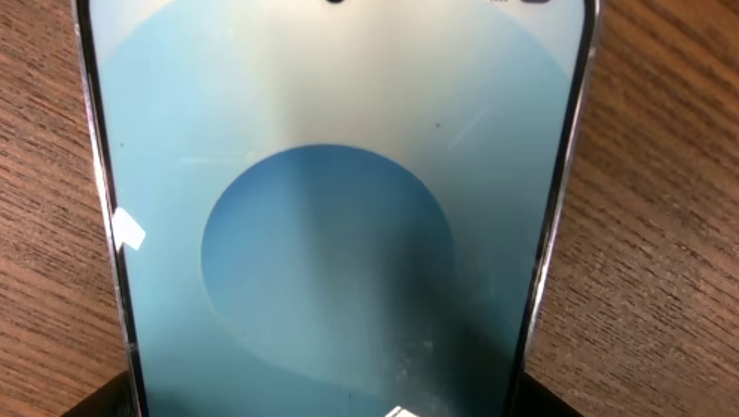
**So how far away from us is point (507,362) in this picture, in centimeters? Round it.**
8cm.

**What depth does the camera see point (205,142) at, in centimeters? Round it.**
6cm.

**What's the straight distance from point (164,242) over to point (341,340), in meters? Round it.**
0.03m.

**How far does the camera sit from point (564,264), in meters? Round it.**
0.09m.

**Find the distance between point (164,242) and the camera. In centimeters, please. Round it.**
6cm.

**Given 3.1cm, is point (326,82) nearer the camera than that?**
Nope.

